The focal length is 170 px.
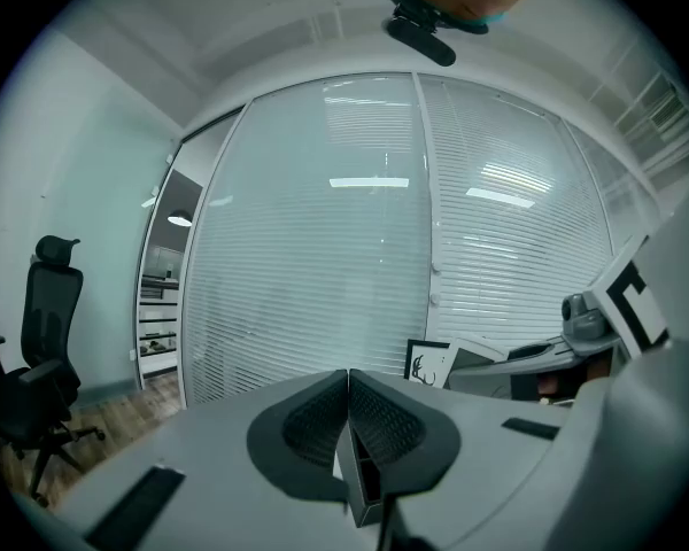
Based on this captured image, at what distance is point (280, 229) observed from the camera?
2.025 feet

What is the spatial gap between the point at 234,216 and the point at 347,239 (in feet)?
1.724

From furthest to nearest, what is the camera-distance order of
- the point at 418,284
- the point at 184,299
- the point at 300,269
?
the point at 184,299
the point at 300,269
the point at 418,284

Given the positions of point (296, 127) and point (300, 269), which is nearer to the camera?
point (300, 269)

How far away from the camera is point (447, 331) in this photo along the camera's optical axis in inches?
18.34

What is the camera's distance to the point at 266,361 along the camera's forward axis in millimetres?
564

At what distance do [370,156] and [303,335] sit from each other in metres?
0.698

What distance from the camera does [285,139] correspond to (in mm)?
686

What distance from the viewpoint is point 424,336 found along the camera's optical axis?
0.473 meters

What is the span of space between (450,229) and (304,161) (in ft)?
2.024

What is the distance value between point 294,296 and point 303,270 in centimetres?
9.5

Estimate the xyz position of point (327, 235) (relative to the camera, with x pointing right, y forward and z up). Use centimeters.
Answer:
(-5.6, 57.7, 13.4)

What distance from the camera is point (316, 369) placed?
1.731 ft

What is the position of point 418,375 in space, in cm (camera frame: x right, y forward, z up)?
(20.8, 42.2, -28.2)

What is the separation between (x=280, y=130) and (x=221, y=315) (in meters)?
0.924

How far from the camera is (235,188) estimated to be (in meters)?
0.699

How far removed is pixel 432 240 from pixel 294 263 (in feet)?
1.506

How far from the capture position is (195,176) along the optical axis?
128.4 centimetres

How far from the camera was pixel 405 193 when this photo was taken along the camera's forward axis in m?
0.545

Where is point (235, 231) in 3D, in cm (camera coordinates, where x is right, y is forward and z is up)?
(-46.2, 66.1, 19.2)

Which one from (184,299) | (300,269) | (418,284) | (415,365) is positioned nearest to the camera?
(415,365)

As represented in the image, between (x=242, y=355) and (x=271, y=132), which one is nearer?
(x=242, y=355)

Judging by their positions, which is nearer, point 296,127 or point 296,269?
point 296,269
